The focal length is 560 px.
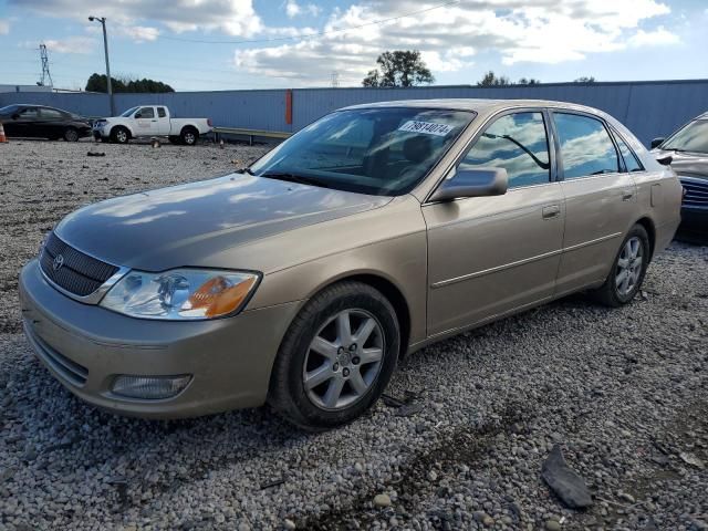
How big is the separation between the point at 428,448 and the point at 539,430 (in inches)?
24.5

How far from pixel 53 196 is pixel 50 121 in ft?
54.8

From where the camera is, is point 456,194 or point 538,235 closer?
point 456,194

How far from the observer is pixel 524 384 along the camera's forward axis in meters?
3.41

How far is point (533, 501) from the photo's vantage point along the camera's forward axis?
7.85 feet

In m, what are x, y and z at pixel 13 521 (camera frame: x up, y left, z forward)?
(-0.99, 1.31, 2.17)

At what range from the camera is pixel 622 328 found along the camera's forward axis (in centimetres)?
438

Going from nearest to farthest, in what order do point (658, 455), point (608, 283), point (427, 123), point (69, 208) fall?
1. point (658, 455)
2. point (427, 123)
3. point (608, 283)
4. point (69, 208)

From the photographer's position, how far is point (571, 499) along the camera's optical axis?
2.40 meters

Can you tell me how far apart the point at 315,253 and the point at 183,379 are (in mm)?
778

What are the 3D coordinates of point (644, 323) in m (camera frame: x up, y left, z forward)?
(-0.46, -2.32, 4.49)

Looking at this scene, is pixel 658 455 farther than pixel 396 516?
Yes

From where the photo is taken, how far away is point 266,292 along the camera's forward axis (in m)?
2.38

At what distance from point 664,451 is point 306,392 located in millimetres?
1779

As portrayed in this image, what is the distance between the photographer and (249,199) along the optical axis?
3.03 m

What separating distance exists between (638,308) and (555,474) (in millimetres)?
2801

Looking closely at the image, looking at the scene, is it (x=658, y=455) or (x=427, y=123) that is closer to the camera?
(x=658, y=455)

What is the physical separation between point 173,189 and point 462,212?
1753mm

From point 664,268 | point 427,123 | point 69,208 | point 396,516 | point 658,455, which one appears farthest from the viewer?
point 69,208

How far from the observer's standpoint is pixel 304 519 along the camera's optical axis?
2248 millimetres

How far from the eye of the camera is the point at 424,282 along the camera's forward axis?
300 cm

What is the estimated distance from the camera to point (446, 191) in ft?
10.0

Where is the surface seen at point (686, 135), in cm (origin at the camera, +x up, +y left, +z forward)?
(192, -490, 830)
